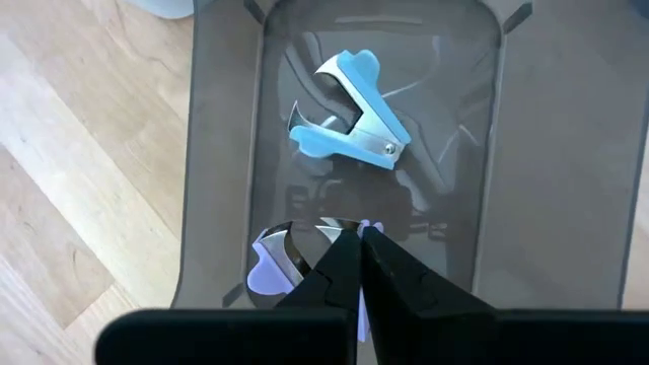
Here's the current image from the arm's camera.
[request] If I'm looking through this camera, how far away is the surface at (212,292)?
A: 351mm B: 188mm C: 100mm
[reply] B
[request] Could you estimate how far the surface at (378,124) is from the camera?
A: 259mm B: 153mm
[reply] B
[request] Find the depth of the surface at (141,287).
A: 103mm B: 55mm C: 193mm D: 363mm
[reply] C
